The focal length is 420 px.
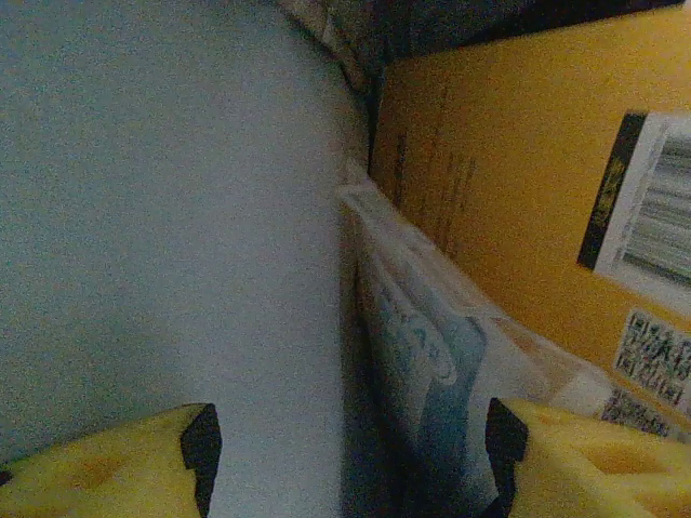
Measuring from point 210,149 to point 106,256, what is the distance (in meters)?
0.04

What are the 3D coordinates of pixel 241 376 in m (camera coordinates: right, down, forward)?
(-0.029, 0.033, 0.119)

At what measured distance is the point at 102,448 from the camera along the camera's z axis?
0.233 feet

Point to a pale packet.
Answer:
(432, 377)

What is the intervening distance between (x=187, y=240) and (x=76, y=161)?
3.0 cm

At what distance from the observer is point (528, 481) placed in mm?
74

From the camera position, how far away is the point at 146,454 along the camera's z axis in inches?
2.67

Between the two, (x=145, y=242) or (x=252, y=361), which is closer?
(x=145, y=242)

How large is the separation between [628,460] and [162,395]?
92mm

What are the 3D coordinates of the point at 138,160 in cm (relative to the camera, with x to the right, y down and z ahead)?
(-4.5, -2.1, 9.1)

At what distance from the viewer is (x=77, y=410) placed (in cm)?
7.8

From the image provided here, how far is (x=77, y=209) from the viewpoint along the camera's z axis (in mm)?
80

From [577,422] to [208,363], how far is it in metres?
0.08

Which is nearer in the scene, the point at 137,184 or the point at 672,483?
the point at 672,483

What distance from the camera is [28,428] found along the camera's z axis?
0.07 meters

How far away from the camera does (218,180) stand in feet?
0.37

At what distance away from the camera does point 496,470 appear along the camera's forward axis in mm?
90

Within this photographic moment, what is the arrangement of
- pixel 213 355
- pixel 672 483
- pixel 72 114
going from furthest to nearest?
pixel 213 355, pixel 72 114, pixel 672 483
